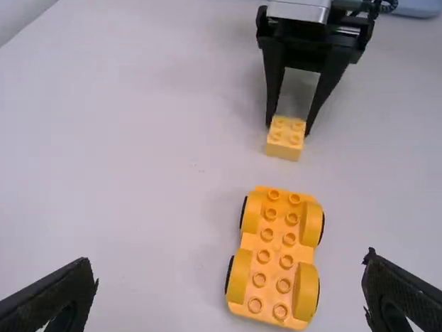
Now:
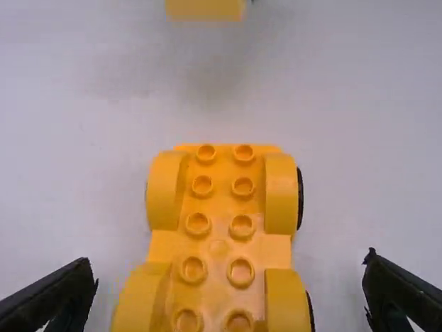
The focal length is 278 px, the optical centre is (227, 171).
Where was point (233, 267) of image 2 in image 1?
[283, 258]
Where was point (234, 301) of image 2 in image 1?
[282, 274]
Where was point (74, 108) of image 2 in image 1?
[186, 142]
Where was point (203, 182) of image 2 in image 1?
[271, 211]
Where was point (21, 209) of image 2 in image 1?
[159, 204]
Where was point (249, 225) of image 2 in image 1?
[293, 239]
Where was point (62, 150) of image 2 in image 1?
[180, 171]
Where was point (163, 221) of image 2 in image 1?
[250, 229]
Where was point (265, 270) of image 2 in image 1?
[299, 262]
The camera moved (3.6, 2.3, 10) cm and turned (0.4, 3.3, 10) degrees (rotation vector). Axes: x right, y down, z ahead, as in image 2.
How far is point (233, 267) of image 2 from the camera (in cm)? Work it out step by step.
Match in image 1: (283, 258)
Lens distortion: small
Without the rotation = (283, 258) rotated by (-0.4, -3.3, -10) degrees = (281, 250)
Disparity in x = 281 - 233 = 48 px
Pixels from centre = 281 - 227 = 54 px
Depth = (focal length · move right - pixels from centre · move ahead) / disparity = (278 · 3.6 - 54 · 10) / 48 = (1000.8 - 540) / 48 = 460.8 / 48 = 9.6 cm
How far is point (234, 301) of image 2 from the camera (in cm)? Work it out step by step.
Match in image 1: (282, 274)
Lens distortion: small
Without the rotation = (282, 274) rotated by (-0.4, -3.3, -10) degrees = (283, 265)
Disparity in x = 283 - 234 = 49 px
Pixels from centre = 283 - 227 = 56 px
Depth = (focal length · move right - pixels from centre · move ahead) / disparity = (278 · 3.6 - 56 · 10) / 49 = (1000.8 - 560) / 49 = 440.8 / 49 = 9.0 cm
